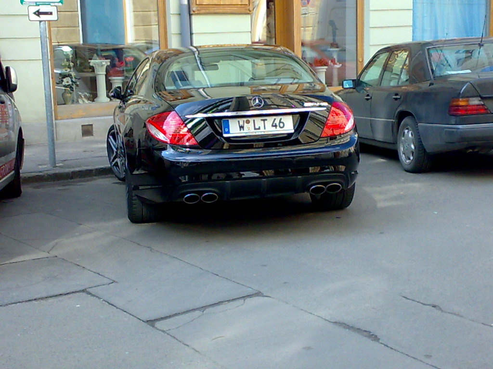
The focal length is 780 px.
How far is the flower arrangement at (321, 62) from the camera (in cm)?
1651.6
